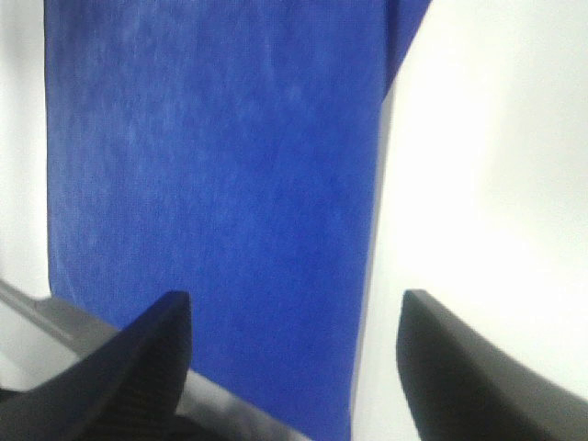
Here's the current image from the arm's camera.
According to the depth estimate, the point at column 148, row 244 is 390 mm from the camera.
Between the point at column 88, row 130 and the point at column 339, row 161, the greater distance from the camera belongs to the point at column 88, row 130.
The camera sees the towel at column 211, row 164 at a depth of 338 mm.
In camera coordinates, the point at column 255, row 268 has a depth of 345 mm.
